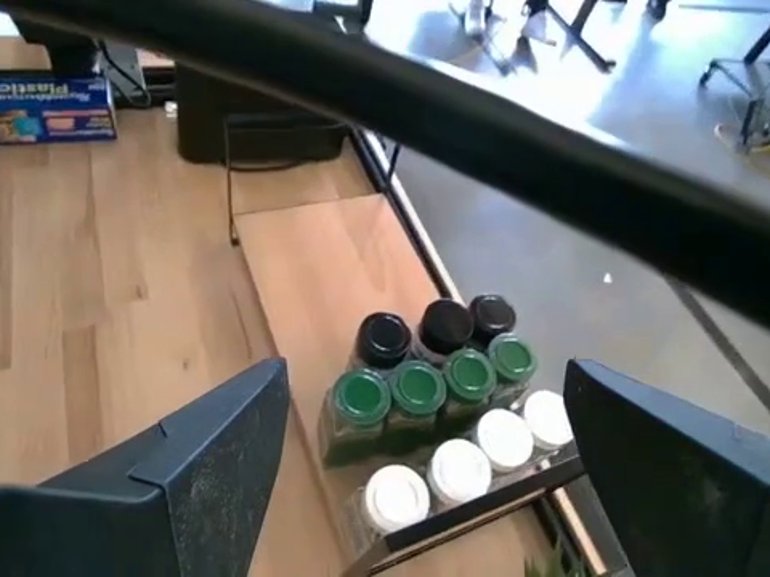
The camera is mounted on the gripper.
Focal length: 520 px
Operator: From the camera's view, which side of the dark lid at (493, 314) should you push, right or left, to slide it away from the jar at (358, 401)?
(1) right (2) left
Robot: 2
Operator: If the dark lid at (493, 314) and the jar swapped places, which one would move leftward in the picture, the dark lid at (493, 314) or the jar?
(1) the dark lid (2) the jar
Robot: 1
